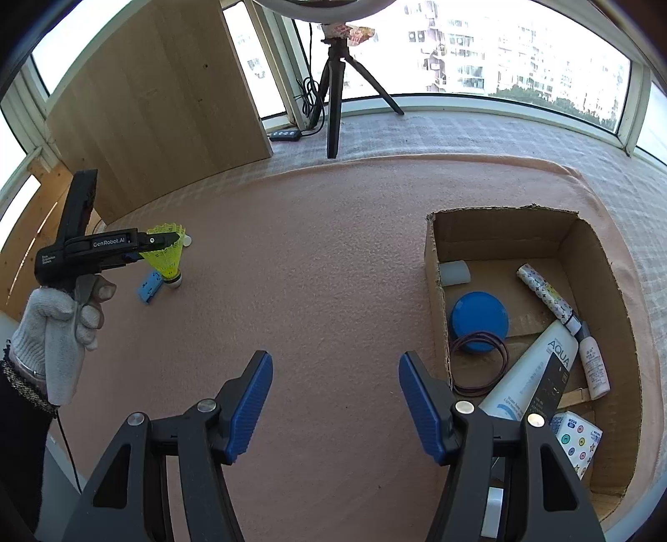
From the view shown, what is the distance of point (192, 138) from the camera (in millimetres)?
352

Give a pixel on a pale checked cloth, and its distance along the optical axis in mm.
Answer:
[480,129], 340 mm

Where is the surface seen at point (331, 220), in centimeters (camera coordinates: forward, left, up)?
(28.6, 0.4, 7.8)

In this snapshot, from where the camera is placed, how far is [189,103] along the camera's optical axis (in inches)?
11.62

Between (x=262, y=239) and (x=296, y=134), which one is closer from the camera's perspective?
(x=262, y=239)

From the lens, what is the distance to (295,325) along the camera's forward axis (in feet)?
0.762

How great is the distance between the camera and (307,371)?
8.24 inches

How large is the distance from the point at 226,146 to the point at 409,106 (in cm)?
34.8

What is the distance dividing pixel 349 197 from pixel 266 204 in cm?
11.4

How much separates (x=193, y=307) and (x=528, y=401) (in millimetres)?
337

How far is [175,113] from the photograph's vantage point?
30.4cm

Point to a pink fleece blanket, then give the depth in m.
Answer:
(334,258), 0.259 m

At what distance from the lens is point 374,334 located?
0.213 metres

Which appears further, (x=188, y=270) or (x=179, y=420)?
(x=188, y=270)

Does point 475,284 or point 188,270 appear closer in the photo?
point 475,284

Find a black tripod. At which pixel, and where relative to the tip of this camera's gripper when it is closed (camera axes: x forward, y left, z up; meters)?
(336, 96), offset (0.166, -0.001, 0.316)

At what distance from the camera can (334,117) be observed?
1.034 feet

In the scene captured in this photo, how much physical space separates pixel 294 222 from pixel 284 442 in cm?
23.4

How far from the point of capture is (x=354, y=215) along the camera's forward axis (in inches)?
11.10

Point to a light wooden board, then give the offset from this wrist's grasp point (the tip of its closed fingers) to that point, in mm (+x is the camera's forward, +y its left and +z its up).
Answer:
(166, 104), offset (157, 293, 358)

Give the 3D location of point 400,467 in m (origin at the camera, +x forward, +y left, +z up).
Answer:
(0.156, -0.049, -0.133)

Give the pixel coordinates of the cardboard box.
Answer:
(438, 250)
